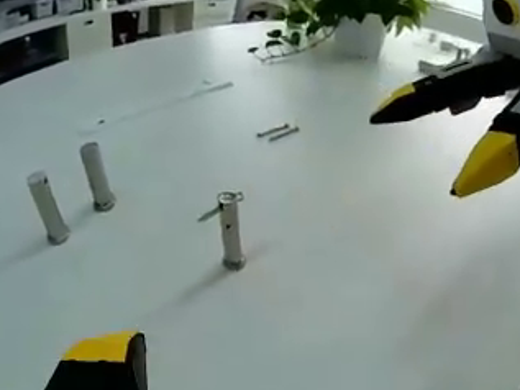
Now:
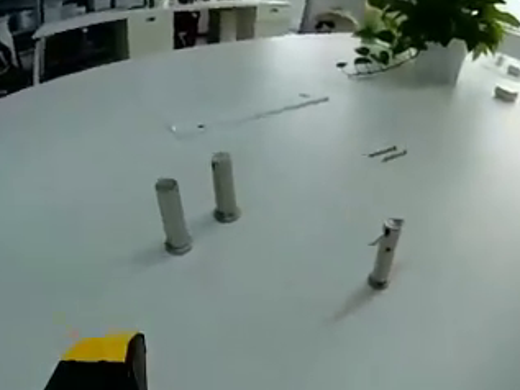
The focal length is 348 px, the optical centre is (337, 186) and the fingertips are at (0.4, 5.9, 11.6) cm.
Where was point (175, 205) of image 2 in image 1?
[48, 198]
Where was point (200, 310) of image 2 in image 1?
[65, 297]
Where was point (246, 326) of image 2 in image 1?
[100, 311]
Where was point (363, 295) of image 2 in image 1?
[215, 277]
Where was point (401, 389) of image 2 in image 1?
[241, 376]
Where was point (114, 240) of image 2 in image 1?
[7, 238]
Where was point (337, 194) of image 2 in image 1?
[214, 176]
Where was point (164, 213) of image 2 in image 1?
[40, 207]
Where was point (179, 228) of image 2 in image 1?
[56, 220]
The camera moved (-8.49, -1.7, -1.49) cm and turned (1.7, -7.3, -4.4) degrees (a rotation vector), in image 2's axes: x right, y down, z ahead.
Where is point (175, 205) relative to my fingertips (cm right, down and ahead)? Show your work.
Match in image 1: (48, 198)
Lens distortion: too large to triangulate
Estimated depth ≈ 25.5 cm
Right of the camera ≈ -12.9 cm
Down from the camera ≈ 1.5 cm
From the fingertips = (right, down, depth) − fingertips = (-12.9, 1.5, 25.5) − (0.4, 5.9, 11.6) = (-13.3, -4.4, 13.9) cm
Would the fingertips close on that exact spot? no
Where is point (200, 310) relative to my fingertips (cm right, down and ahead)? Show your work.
Match in image 1: (65, 297)
Lens distortion: too large to triangulate
Estimated depth ≈ 23.3 cm
Right of the camera ≈ -10.2 cm
Down from the camera ≈ 9.3 cm
From the fingertips = (right, down, depth) − fingertips = (-10.2, 9.3, 23.3) − (0.4, 5.9, 11.6) = (-10.6, 3.4, 11.7) cm
Would the fingertips close on that exact spot? no
